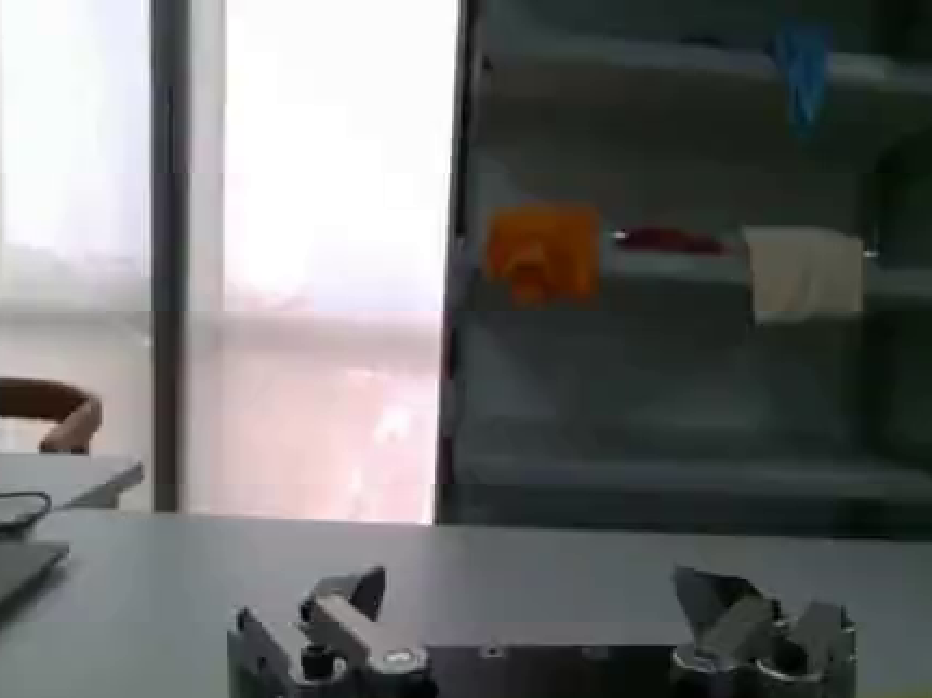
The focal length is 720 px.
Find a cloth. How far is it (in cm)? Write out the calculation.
Pixel: (805, 258)
Endpoints: (752, 276), (862, 267)
Apparent span = sqrt((862 - 752)**2 + (276 - 267)**2) = 110 px
True span ~ 19.3 cm
Depth = focal length * true span / apparent span = 720 * 19.3 / 110 = 126.3 cm
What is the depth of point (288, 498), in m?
1.797
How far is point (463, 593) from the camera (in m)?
0.507
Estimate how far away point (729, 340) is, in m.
1.574
